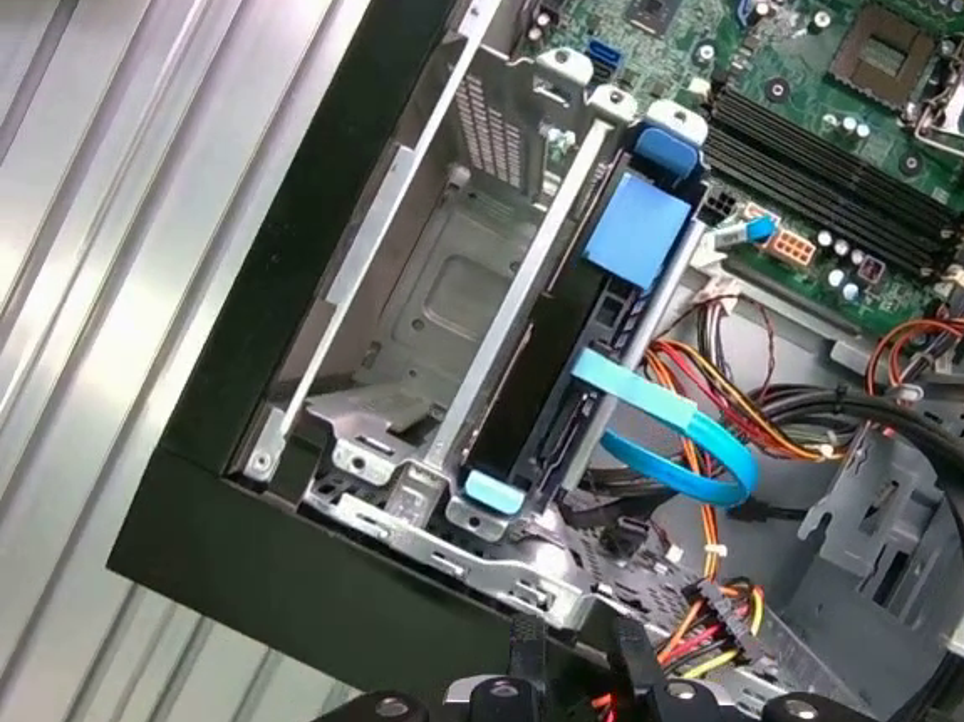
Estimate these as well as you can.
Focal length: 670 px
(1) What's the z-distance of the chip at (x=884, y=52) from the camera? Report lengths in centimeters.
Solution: about 32.7 cm
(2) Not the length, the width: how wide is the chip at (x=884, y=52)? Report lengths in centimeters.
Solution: about 4.3 cm
